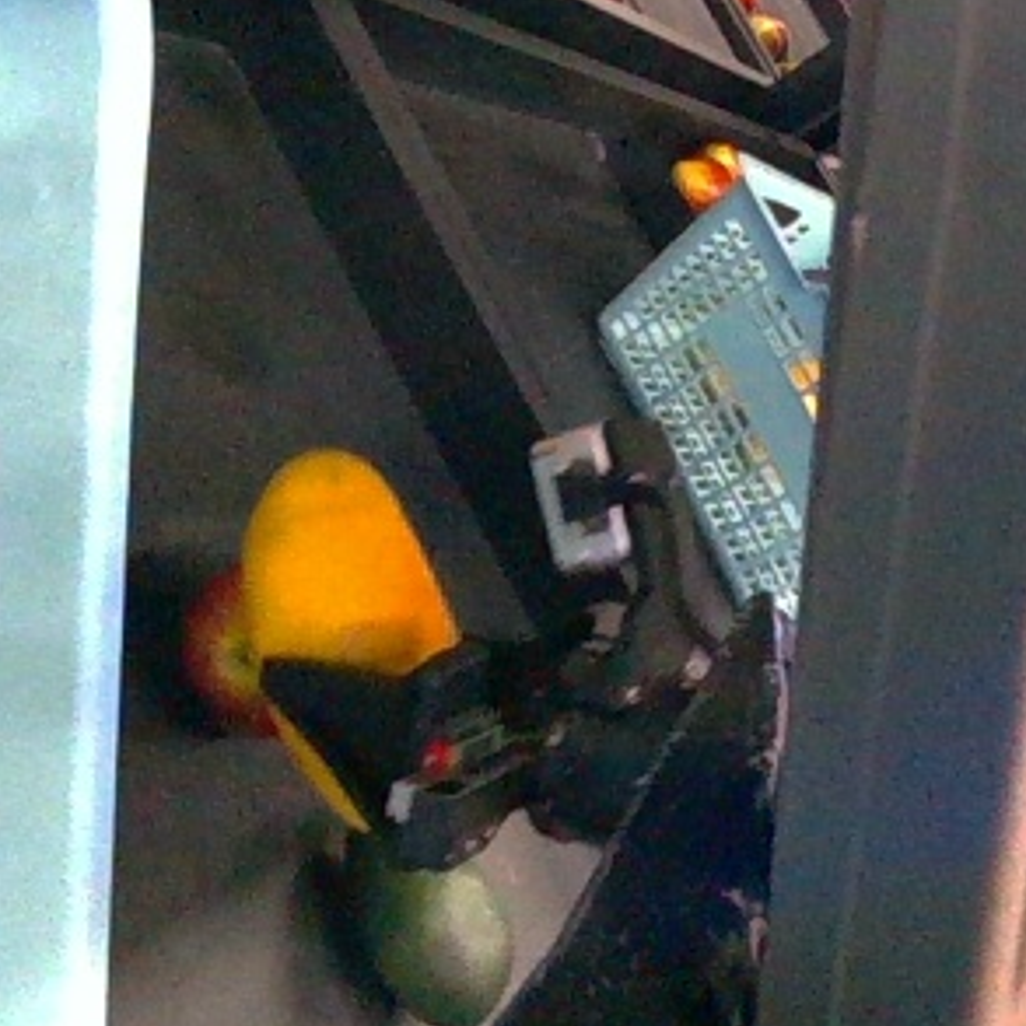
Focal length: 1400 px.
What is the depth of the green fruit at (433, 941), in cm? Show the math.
Physical size ~ 6.6 cm
Edges: (350, 917), (508, 964)
Size in pixels = sqrt((508 - 350)**2 + (964 - 917)**2) = 165 px
Distance = focal length * physical size / size in pixels = 1400 * 6.6 / 165 = 56.0 cm
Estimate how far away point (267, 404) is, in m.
0.69
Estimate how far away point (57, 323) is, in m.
0.23
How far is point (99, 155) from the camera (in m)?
0.23
